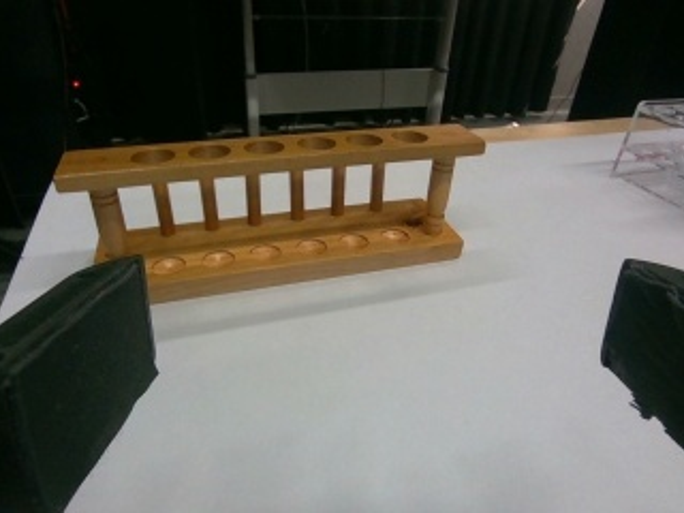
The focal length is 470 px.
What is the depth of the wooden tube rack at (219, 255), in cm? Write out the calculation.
Actual size ≈ 21.5 cm
Edge pixels: (98, 227), (448, 201)
Size in the image = sqrt((448 - 98)^2 + (227 - 201)^2) = 351 px
Distance = focal length * actual size / size in the image = 470 * 21.5 / 351 = 28.8 cm
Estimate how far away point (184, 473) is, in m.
0.19
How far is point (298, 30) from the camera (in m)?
1.88
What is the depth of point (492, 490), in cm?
18.8
